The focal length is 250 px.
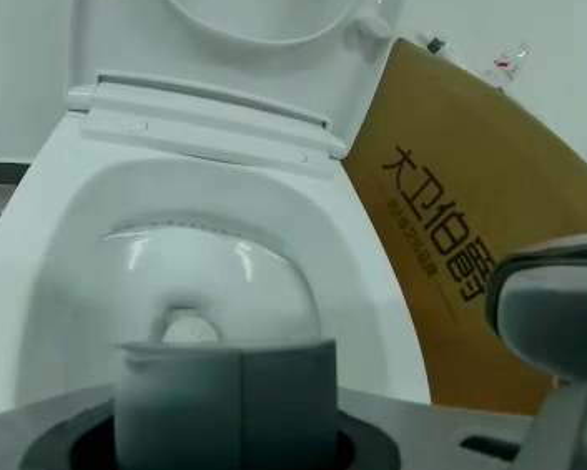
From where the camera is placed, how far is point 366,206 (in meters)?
0.63

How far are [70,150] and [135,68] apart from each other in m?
0.12

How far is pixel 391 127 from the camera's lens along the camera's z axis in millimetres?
582

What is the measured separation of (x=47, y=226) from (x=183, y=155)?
0.16 metres

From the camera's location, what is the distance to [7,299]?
78mm

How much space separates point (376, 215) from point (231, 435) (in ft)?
1.92

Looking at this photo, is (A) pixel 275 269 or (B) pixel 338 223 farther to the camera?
(A) pixel 275 269

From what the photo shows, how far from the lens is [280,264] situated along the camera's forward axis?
349 mm

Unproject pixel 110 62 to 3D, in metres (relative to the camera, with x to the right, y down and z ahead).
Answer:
(-0.186, -0.205, 0.202)

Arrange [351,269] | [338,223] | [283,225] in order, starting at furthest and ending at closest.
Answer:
[283,225] > [338,223] > [351,269]

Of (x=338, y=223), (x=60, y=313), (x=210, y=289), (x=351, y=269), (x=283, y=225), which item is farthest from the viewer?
(x=210, y=289)

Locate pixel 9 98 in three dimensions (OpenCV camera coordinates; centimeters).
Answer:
(-67.6, -38.8, 32.9)

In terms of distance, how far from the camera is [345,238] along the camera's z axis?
271 millimetres

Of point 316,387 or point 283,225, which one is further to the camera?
point 283,225

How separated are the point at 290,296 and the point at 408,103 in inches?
19.73

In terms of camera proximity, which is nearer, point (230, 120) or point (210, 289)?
point (230, 120)

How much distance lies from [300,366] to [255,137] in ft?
0.93

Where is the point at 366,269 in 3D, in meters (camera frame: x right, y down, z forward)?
(0.071, 0.033, 0.251)

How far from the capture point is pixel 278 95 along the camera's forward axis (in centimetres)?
30.6

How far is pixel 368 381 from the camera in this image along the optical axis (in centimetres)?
19.3

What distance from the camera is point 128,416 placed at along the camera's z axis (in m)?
0.05

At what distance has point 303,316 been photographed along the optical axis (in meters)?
0.31

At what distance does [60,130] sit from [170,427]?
299 mm
